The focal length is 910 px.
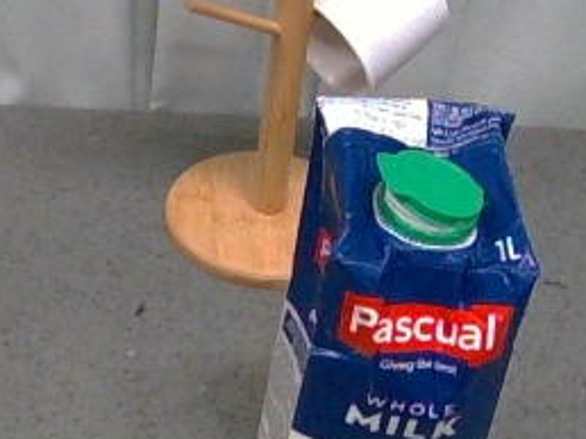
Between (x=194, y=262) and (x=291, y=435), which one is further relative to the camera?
(x=194, y=262)

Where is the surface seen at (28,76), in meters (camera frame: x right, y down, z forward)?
(-0.199, -0.108, 0.661)

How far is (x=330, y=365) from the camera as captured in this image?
293 mm

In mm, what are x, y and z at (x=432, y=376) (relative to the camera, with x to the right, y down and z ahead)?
(42, 48, 289)

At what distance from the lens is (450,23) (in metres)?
0.680

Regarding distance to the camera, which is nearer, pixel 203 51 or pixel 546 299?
pixel 546 299

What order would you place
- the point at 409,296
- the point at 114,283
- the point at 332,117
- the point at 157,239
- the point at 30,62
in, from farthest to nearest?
the point at 30,62 > the point at 157,239 > the point at 114,283 > the point at 332,117 > the point at 409,296

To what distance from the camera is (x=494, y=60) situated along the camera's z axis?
2.338 feet

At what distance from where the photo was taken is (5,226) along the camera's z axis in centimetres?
55.5

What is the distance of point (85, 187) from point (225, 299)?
0.138 metres

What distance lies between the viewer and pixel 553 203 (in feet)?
2.156

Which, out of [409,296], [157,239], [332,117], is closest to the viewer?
[409,296]

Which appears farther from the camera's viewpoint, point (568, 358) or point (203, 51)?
point (203, 51)

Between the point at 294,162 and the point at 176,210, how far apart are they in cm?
10.1

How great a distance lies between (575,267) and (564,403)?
126mm

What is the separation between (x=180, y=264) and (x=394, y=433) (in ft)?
0.879

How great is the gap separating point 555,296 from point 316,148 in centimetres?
30.7

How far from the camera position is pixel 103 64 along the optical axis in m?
0.662

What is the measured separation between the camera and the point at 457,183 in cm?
28.9

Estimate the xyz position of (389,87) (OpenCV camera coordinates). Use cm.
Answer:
(7.2, -10.2, 70.8)

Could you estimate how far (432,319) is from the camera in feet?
0.926

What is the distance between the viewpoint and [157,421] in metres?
0.448

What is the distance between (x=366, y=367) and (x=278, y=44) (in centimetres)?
26.5
